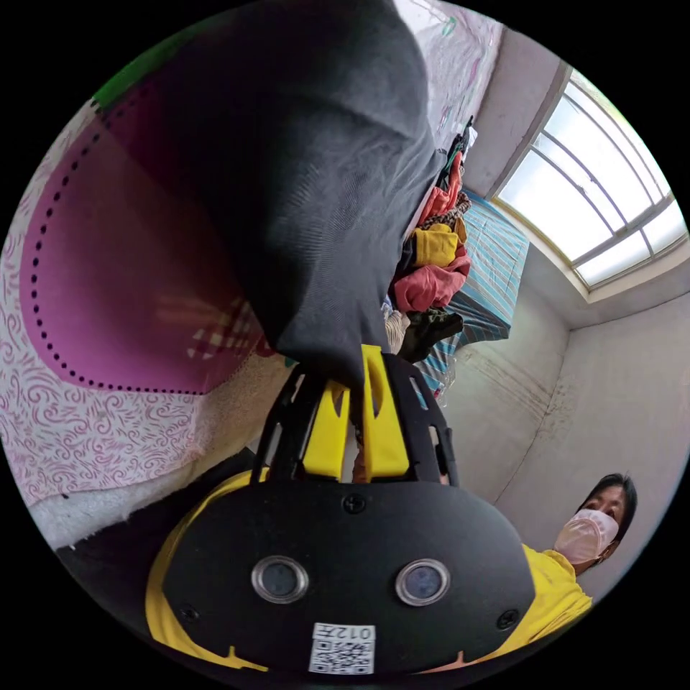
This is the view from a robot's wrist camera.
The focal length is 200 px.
The spot at pixel 430,329 is at a depth of 125.8 cm.
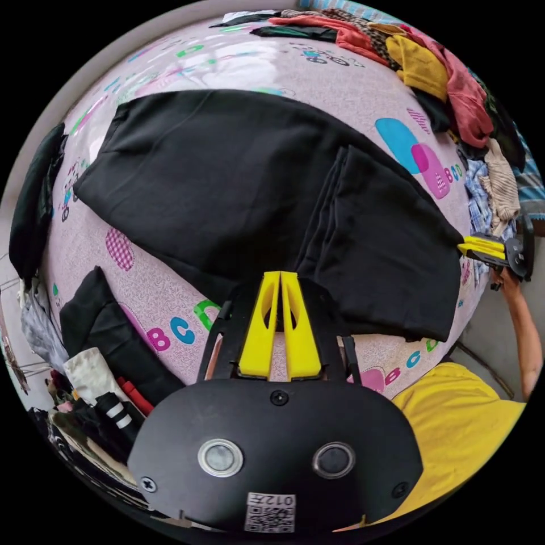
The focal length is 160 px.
The spot at pixel 276,254 is at a depth of 18.8 cm.
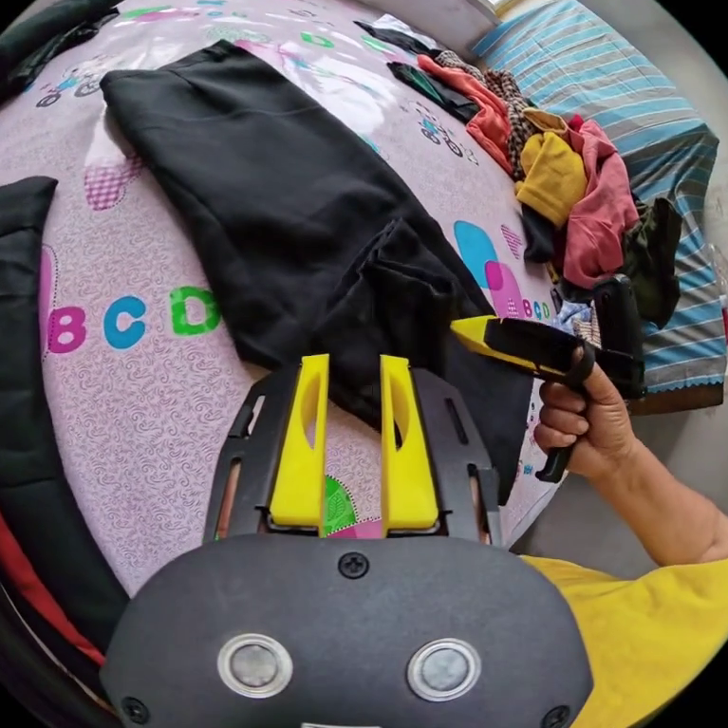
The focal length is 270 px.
The spot at pixel 252,282 is at a depth of 20.6 cm.
